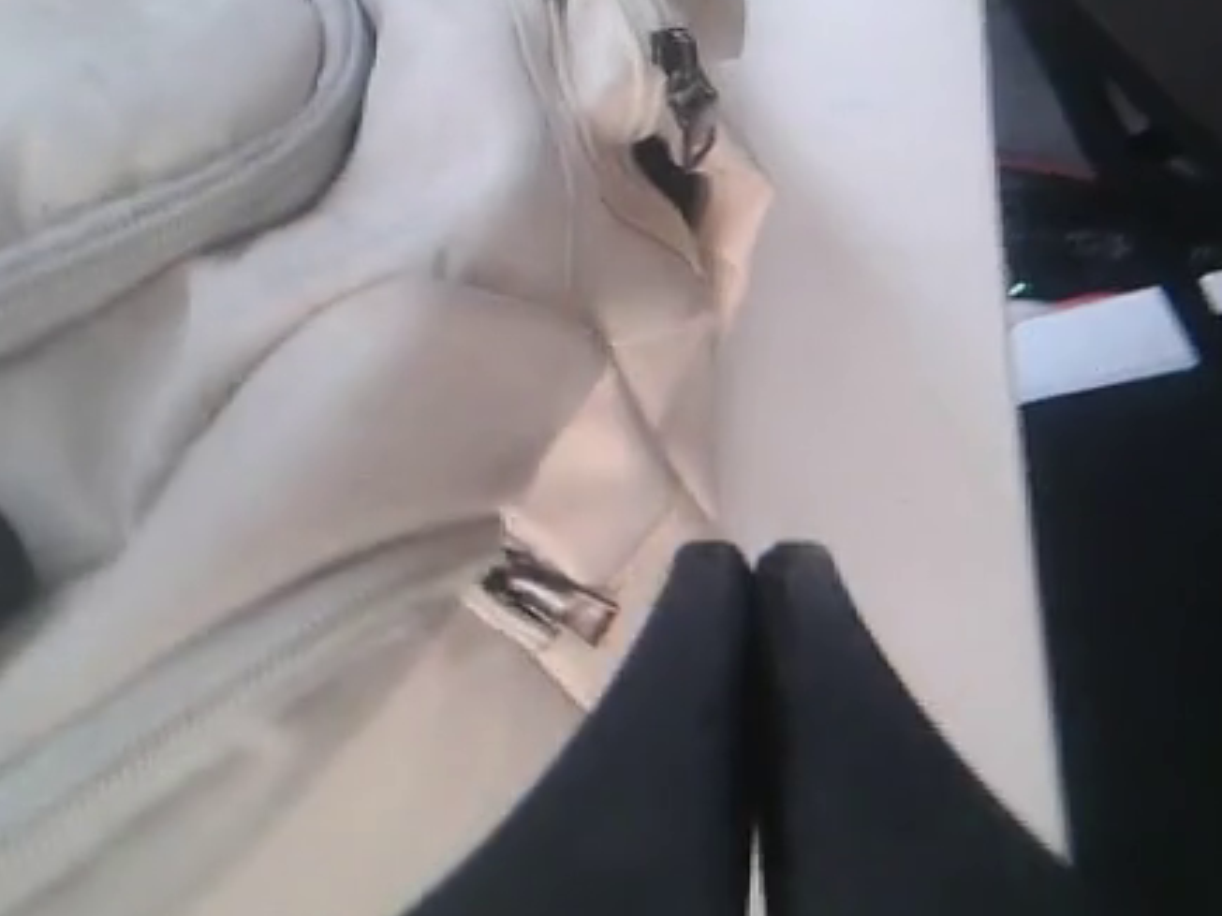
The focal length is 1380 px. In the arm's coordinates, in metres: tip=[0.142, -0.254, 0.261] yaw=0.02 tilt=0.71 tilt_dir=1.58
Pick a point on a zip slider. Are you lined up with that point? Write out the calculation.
Zip slider: at (521, 583)
Spot straight below the gripper: (729, 734)
Offset right in the picture ≈ -0.046 m
Offset up in the picture ≈ 0.030 m
Picture right, in the arm's axes = (cos(yaw), sin(yaw)) = (cos(0.02), sin(0.02)) = (1.000, 0.020)
Picture up, in the arm's axes = (-sin(yaw), cos(yaw)) = (-0.020, 1.000)
Move = offset right * picture right + offset up * picture up = -0.046 * (1.000, 0.020) + 0.030 * (-0.020, 1.000) = (-0.047, 0.029) m
Target = tip + move = (0.142, -0.254) + (-0.047, 0.029) = (0.095, -0.225) m
Length of the move = sqrt((-0.047)^2 + 0.029^2) = 0.055 m
Lined up (within 0.02 m)? 0.055 >= 0.02, so no
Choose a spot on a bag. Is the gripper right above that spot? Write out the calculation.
Bag: at (296, 217)
Spot straight below the gripper: (729, 734)
Offset right in the picture ≈ -0.090 m
Offset up in the picture ≈ 0.099 m
Picture right, in the arm's axes = (cos(yaw), sin(yaw)) = (cos(0.02), sin(0.02)) = (1.000, 0.020)
Picture up, in the arm's axes = (-sin(yaw), cos(yaw)) = (-0.020, 1.000)
Move = offset right * picture right + offset up * picture up = -0.090 * (1.000, 0.020) + 0.099 * (-0.020, 1.000) = (-0.092, 0.097) m
Target = tip + move = (0.142, -0.254) + (-0.092, 0.097) = (0.050, -0.157) m
Length of the move = sqrt((-0.092)^2 + 0.097^2) = 0.134 m
Lined up (within 0.02 m)? 0.134 >= 0.02, so no
